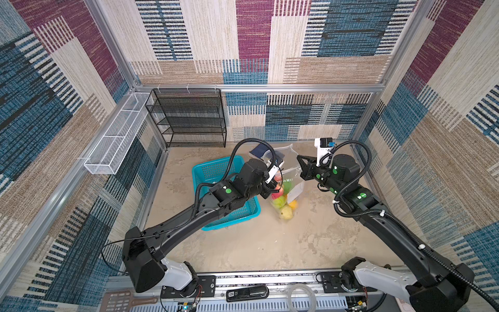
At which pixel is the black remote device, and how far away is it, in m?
(260, 292), 0.686 m
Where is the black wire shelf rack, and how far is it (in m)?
(195, 117), 1.117 m
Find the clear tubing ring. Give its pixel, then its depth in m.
(290, 306), 0.710 m
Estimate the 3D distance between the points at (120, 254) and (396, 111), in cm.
137.2
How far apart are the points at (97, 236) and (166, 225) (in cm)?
49.2
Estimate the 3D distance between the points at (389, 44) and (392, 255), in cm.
84.4
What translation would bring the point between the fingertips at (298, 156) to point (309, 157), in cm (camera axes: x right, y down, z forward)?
2.1, 0.6, -6.9
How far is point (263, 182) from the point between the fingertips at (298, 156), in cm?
18.6
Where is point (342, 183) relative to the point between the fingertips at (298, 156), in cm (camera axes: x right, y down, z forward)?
8.1, 7.9, -17.8
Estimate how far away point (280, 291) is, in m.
0.74
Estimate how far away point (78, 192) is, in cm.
65.2
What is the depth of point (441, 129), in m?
0.68
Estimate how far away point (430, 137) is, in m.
0.72
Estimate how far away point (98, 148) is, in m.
0.69
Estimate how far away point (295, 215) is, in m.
0.93
